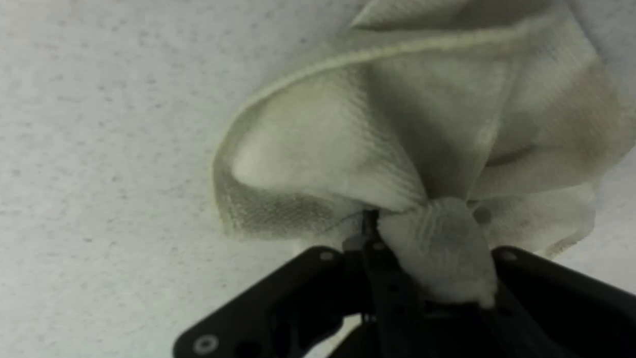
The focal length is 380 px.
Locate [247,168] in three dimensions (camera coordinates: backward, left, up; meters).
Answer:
(-0.142, 0.027, 0.004)

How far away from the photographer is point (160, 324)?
216mm

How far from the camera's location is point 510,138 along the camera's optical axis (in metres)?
0.149

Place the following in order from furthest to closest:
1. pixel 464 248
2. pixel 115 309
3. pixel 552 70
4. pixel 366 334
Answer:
pixel 115 309
pixel 552 70
pixel 464 248
pixel 366 334

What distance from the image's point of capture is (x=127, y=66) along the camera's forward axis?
11.6cm

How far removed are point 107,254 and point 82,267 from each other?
15 millimetres

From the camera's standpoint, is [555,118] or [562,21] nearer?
[562,21]

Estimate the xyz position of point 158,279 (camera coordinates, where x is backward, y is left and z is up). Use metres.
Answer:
(-0.188, 0.080, -0.050)

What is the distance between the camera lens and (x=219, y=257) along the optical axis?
0.605 feet

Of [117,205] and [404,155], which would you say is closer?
[404,155]

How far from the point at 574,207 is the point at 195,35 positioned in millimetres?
184

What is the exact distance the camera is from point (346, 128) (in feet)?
0.405

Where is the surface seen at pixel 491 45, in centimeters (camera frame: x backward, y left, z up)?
(-12.1, -5.6, 4.3)

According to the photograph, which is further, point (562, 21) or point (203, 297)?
point (203, 297)

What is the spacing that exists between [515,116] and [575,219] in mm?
80

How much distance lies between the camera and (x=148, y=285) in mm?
190

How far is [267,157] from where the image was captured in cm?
13.7

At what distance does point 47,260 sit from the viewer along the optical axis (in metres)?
0.166

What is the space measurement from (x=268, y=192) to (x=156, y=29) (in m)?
0.069

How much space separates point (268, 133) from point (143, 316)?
142 mm

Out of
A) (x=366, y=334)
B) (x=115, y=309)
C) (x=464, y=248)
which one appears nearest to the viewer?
(x=366, y=334)

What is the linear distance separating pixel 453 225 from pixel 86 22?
124 mm

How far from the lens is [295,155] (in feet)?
0.442
